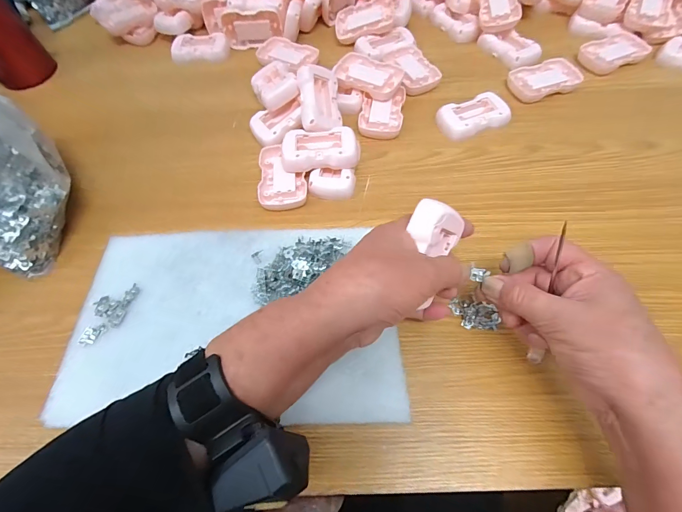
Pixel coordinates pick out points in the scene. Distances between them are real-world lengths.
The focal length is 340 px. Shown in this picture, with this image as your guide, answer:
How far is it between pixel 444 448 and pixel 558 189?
300mm

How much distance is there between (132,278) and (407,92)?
0.409 meters

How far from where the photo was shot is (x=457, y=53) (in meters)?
0.519

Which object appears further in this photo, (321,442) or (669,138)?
(669,138)

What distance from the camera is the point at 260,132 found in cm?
42.8

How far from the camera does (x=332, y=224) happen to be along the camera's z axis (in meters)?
0.371

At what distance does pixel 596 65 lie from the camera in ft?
1.543

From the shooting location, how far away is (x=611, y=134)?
0.424m

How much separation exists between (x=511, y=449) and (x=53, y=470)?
320 millimetres

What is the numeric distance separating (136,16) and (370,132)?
483 millimetres

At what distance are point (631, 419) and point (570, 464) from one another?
95mm

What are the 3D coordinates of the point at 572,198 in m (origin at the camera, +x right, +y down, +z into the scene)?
(0.256, -0.063, 0.377)

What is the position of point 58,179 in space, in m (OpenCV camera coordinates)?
(-0.311, -0.084, 0.375)

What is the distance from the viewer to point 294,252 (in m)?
0.335

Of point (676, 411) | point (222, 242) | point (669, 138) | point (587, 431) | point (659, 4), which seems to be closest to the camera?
point (676, 411)

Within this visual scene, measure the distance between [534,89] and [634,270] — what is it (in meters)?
0.263

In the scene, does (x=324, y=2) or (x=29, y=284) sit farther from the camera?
(x=324, y=2)

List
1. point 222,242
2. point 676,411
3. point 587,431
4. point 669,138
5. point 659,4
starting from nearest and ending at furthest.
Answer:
point 676,411 < point 587,431 < point 222,242 < point 669,138 < point 659,4

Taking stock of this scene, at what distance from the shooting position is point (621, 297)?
0.700 ft

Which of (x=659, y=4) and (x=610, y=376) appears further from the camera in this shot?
(x=659, y=4)

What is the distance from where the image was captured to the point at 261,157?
1.347 feet

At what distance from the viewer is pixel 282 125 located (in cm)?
42.8

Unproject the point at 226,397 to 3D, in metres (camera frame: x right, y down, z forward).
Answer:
(-0.064, 0.078, 0.189)
